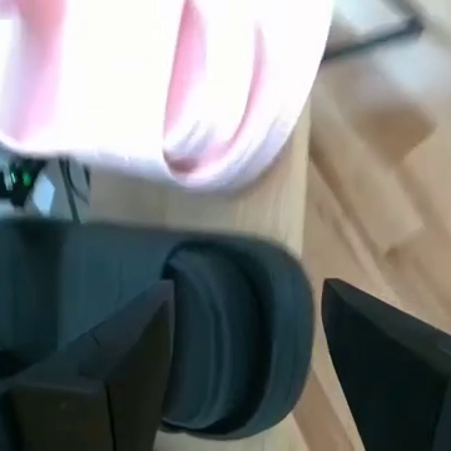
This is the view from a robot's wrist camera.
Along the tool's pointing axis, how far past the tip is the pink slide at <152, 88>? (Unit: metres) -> 0.087 metres
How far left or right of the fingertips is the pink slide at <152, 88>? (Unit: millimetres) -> Left: 37 millimetres
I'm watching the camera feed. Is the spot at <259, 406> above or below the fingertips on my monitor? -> Below
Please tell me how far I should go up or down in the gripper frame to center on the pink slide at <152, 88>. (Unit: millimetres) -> Up: 50 millimetres
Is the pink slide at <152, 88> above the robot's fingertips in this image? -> Yes
